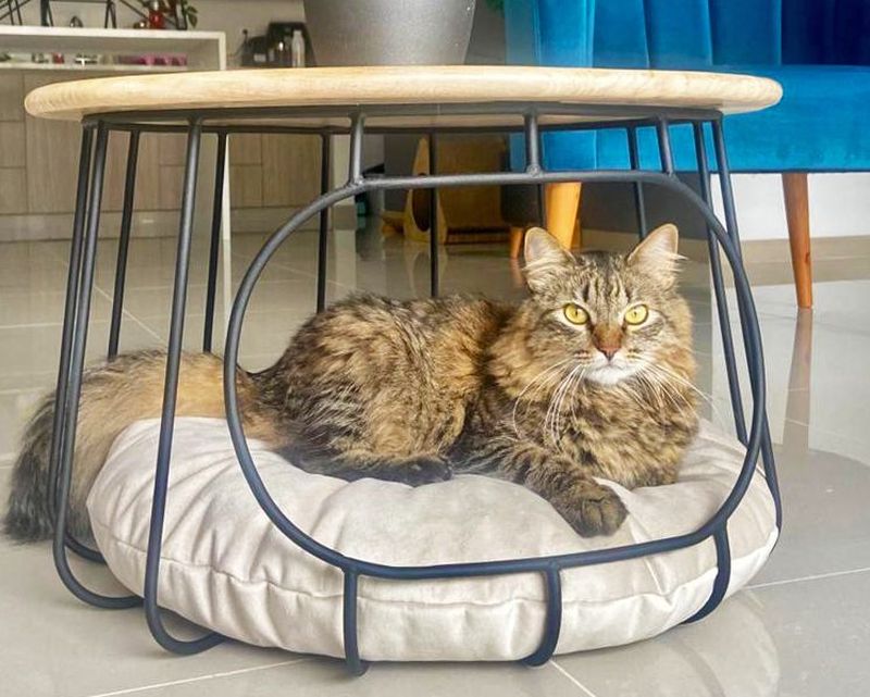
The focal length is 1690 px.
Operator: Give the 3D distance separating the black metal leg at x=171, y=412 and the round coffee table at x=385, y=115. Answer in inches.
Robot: 11.3
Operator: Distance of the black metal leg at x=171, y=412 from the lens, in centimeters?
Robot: 132.1
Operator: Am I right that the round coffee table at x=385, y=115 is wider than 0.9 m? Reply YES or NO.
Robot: NO
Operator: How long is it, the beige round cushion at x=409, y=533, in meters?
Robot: 0.534
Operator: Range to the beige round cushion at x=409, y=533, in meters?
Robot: 1.344
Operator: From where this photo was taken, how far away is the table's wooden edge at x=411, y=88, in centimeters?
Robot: 121.6
